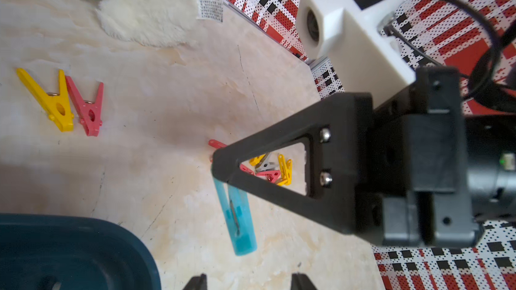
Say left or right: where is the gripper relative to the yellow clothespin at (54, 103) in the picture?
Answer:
Right
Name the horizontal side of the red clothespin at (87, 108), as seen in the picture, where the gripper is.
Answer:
Right
